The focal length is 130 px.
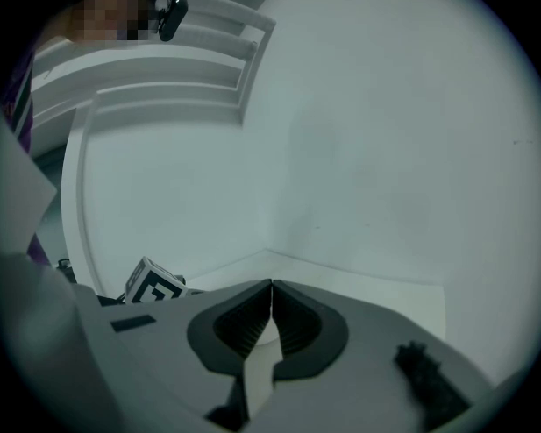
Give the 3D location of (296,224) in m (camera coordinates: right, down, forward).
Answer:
(0.112, 0.036, 0.554)

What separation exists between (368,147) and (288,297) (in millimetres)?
394

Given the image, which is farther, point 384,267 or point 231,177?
point 231,177

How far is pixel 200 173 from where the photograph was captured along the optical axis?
2.086 feet

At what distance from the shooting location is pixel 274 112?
0.517 m

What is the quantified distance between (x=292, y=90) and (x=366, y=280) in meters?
0.736

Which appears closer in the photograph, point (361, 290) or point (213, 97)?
point (361, 290)

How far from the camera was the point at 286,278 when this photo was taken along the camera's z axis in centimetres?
46.0

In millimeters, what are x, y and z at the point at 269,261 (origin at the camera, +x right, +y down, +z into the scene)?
(-5, 220, 627)

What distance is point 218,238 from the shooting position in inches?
26.60

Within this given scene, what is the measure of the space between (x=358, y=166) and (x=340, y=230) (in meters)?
0.206

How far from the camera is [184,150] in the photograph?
0.588 metres

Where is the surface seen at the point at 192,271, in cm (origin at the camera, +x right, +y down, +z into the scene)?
(-39.2, 27.7, 58.7)

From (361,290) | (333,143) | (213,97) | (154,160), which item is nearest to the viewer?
(361,290)

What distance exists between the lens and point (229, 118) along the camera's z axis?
73.5 cm

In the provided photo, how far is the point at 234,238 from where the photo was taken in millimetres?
724

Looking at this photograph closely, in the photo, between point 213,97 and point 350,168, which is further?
point 213,97

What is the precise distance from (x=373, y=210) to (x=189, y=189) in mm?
759

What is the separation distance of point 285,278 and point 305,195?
317mm

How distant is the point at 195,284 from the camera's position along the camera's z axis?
1.645 ft

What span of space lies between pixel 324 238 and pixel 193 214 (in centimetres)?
60.8

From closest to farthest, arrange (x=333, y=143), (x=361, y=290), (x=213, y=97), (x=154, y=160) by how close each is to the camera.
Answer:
1. (x=361, y=290)
2. (x=333, y=143)
3. (x=154, y=160)
4. (x=213, y=97)

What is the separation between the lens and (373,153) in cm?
27.2
